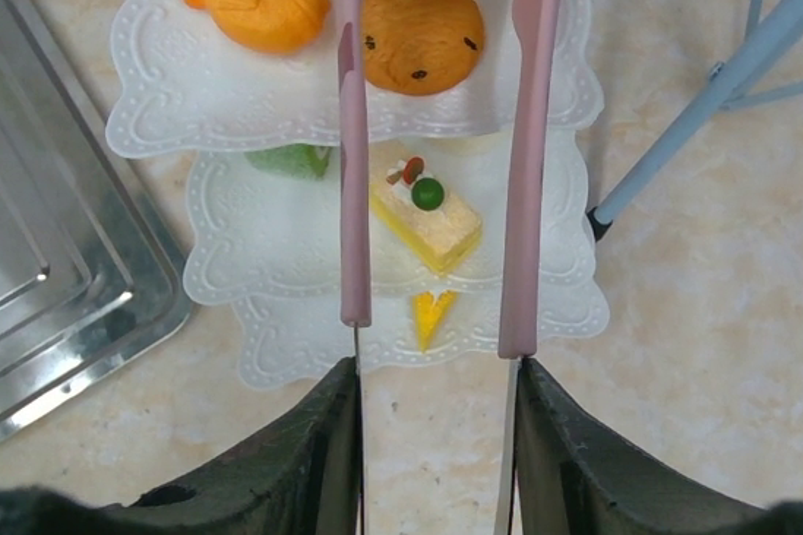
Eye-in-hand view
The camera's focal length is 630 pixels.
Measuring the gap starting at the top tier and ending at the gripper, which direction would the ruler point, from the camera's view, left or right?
right

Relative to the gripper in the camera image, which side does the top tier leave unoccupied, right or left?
right

